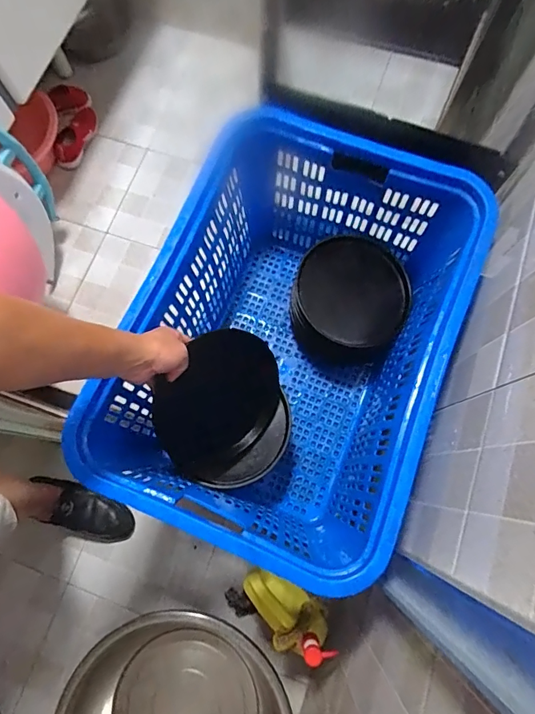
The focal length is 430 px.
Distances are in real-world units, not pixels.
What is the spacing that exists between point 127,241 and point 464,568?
1.091 metres

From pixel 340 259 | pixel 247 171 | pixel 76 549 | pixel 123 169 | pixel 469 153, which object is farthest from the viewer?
pixel 123 169

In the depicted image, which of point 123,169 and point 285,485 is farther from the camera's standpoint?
point 123,169

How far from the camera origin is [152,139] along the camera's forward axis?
1.319 metres

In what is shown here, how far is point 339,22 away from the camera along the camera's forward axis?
1.323 metres

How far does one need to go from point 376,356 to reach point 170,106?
0.986 metres

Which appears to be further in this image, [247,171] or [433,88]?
[433,88]

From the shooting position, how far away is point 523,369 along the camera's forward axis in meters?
0.482

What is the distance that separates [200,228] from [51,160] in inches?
31.65

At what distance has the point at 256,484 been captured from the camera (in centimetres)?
88.1

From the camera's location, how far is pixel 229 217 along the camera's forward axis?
0.801 metres

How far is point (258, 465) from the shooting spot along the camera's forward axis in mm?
786

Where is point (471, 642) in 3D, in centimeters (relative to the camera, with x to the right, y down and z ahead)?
(18.0, 25.2, 38.7)

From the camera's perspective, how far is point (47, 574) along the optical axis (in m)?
0.986

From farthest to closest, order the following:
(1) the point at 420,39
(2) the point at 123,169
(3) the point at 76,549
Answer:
(1) the point at 420,39
(2) the point at 123,169
(3) the point at 76,549

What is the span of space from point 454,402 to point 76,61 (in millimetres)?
1636

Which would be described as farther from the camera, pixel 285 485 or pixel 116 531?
pixel 116 531

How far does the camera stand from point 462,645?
0.406 m

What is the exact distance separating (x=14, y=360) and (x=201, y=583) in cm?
81.6

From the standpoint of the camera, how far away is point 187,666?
992 millimetres

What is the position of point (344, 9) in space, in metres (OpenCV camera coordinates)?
(0.229, -1.040, 1.294)

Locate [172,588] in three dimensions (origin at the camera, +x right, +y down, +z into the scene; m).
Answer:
(-0.220, 0.537, 1.005)

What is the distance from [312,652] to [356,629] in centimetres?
15.0
